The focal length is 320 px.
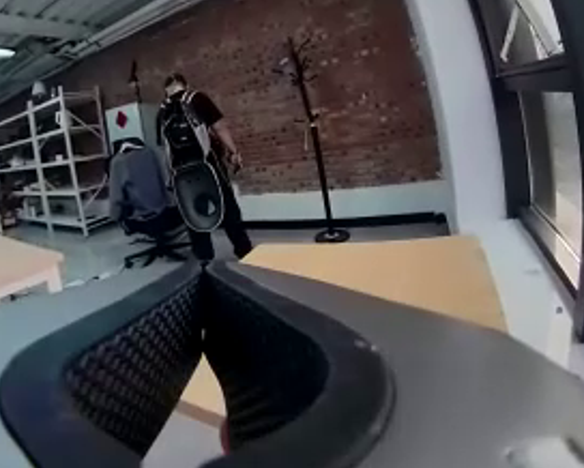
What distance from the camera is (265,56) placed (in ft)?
9.13

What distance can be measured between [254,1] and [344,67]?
1.13m

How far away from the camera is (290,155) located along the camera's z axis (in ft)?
10.19

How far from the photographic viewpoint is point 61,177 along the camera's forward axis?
13.505 ft

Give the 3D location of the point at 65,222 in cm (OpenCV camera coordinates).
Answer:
(-310.5, 4.2, 396.2)

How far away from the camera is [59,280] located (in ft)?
3.33

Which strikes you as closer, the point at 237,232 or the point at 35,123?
the point at 237,232

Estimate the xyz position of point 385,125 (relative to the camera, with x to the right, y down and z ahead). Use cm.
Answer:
(82.6, -87.1, 272.7)

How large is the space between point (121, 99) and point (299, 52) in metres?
2.48

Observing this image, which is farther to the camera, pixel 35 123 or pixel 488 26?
pixel 35 123

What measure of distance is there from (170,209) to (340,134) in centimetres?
167.4

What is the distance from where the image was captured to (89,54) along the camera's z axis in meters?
3.46

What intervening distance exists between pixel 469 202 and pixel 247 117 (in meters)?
2.18

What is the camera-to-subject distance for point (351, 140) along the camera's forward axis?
2.87 meters

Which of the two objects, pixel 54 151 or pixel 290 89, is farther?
pixel 54 151

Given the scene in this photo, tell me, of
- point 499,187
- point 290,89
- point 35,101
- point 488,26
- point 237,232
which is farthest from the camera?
point 35,101

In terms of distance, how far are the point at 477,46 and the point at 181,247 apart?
2695 millimetres

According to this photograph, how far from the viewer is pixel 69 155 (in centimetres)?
342.2

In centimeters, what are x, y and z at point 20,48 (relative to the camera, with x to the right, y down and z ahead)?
(-383.3, -237.5, 301.6)

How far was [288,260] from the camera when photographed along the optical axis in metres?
0.92

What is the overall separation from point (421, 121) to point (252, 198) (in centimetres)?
178.2

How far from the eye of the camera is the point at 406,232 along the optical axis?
2824 millimetres

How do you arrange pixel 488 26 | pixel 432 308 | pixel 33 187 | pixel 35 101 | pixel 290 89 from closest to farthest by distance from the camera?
pixel 432 308 < pixel 488 26 < pixel 290 89 < pixel 35 101 < pixel 33 187
